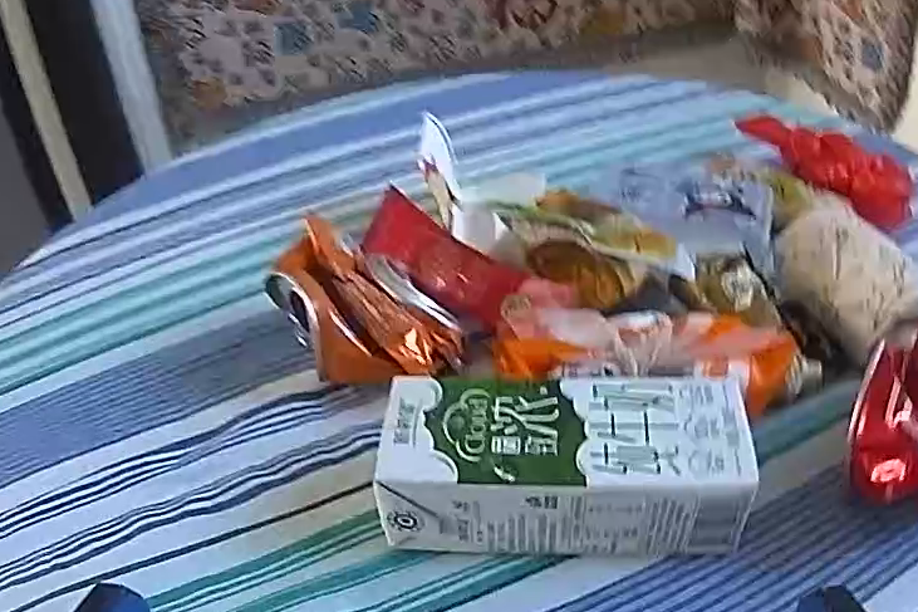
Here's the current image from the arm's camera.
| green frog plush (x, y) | Not in frame |
| red crumpled bag (x, y) | 842,165 |
| object length the green-and-white milk carton at 565,448 | 117 mm |
